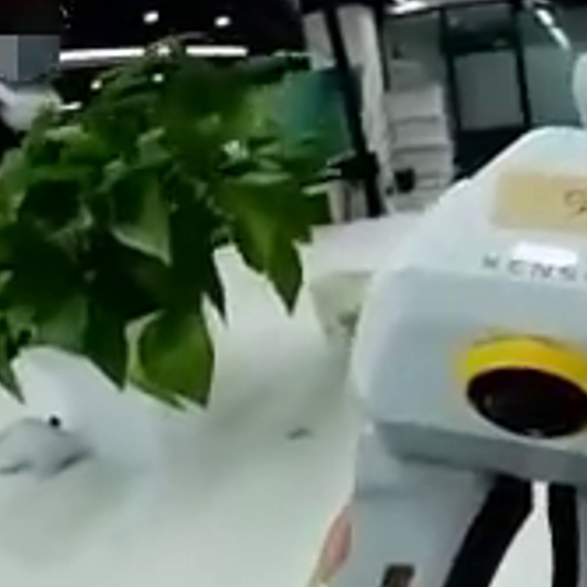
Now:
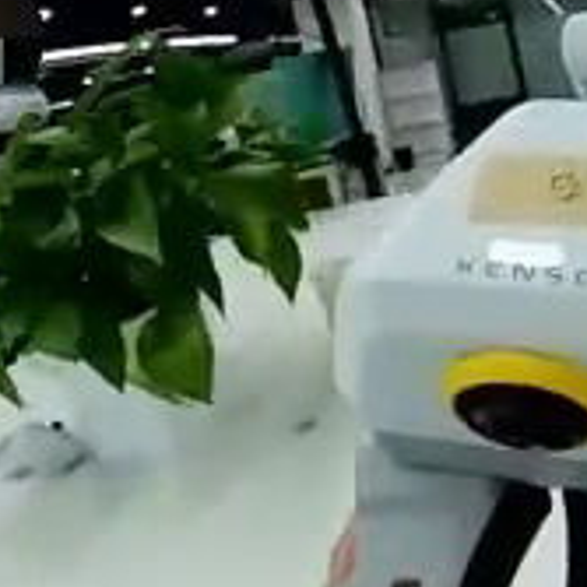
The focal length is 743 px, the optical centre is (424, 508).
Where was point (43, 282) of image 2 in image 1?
[50, 278]
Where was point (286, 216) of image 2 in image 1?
[290, 227]
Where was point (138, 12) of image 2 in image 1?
[151, 18]
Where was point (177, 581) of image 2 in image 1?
[168, 575]
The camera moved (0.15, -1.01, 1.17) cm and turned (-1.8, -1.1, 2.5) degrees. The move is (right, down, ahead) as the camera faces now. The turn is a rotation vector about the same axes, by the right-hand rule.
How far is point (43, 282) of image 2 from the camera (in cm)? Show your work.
Match in image 1: (50, 278)
Lens distortion: too large to triangulate
Estimated depth ≈ 44.6 cm
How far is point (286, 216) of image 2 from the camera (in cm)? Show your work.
Match in image 1: (290, 227)
Lens distortion: too large to triangulate
Estimated depth ≈ 53.0 cm
